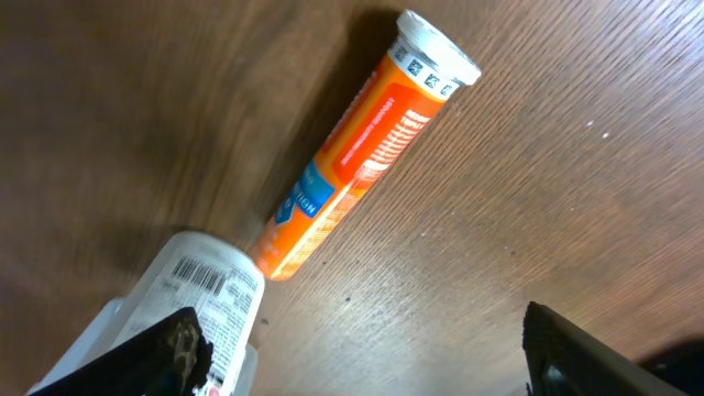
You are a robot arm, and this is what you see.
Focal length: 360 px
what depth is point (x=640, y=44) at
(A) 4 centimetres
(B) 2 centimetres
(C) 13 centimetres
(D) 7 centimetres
(C) 13 centimetres
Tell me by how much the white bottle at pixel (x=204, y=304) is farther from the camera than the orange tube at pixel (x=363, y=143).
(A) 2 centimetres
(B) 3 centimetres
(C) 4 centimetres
(C) 4 centimetres
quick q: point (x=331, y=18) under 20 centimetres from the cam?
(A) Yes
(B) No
(A) Yes
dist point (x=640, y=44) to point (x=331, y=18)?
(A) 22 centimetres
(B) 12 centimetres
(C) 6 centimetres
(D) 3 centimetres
(B) 12 centimetres
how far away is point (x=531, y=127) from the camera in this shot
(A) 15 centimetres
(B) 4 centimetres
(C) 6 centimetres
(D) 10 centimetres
(A) 15 centimetres
